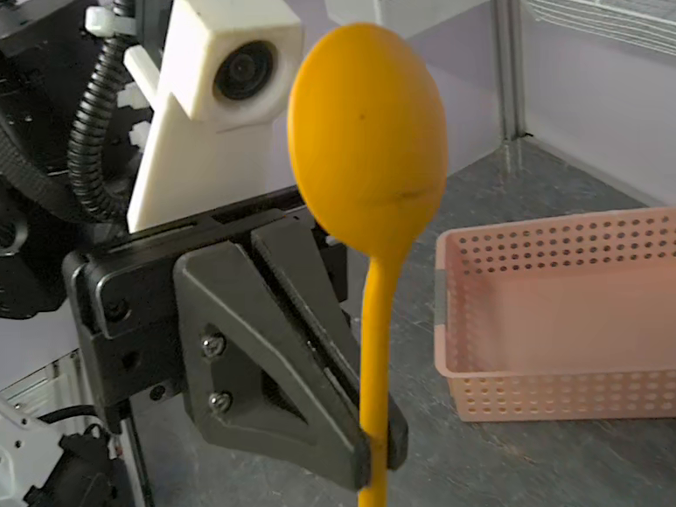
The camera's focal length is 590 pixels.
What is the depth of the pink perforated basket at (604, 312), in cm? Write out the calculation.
Physical span: about 22.6 cm
Edge pixels: (608, 212), (612, 418)
Apparent span = sqrt((612 - 608)^2 + (418 - 212)^2) = 206 px
Depth = focal length * physical span / apparent span = 590 * 22.6 / 206 = 64.7 cm
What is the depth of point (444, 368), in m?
0.568
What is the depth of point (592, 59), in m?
0.817
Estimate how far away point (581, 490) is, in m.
0.537
